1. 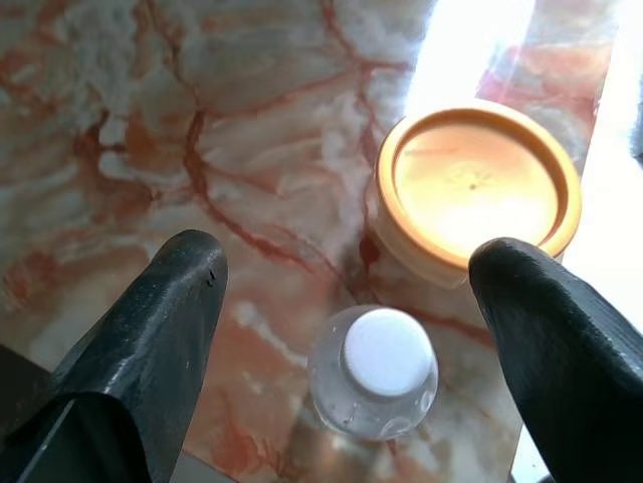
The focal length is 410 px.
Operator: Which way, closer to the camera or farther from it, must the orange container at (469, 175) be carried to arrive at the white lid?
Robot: Closer
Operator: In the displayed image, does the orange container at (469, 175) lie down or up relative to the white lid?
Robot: Up
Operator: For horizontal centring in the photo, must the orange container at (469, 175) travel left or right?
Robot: Left
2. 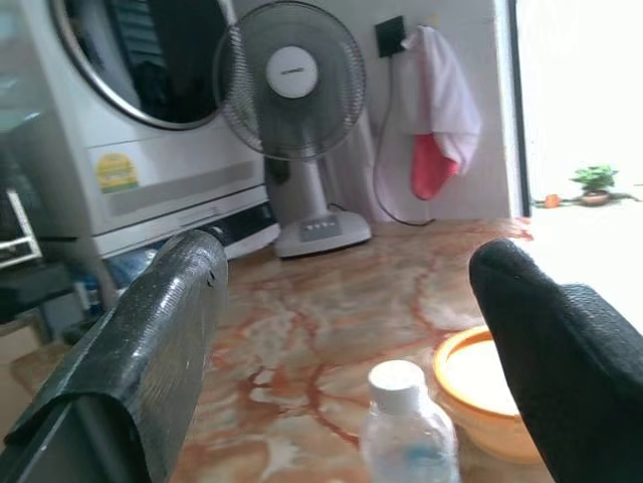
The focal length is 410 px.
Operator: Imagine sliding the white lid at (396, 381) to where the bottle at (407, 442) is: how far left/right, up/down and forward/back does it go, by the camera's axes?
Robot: 0.6 centimeters right / 3.2 centimeters down / 0.2 centimeters back
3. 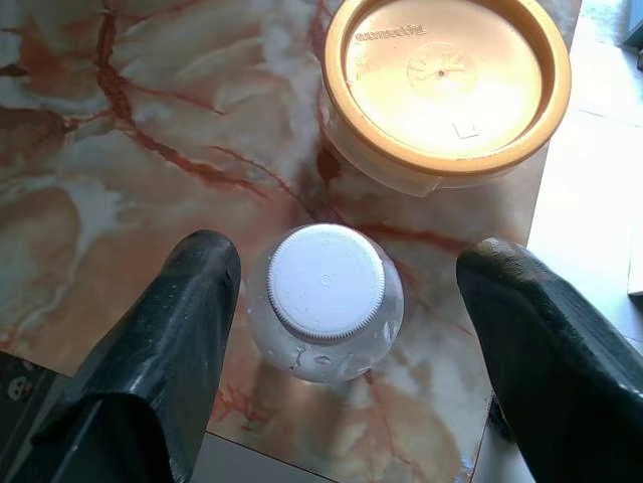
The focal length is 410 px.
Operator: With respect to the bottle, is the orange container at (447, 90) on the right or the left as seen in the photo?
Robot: Right
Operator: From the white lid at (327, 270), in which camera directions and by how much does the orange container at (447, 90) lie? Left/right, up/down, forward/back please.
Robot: 6.2 centimeters right / 8.3 centimeters up / 10.8 centimeters forward
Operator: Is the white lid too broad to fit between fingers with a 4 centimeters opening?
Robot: No
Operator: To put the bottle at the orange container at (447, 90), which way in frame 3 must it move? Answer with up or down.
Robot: Up
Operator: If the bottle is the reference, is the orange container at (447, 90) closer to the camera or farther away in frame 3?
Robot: Farther
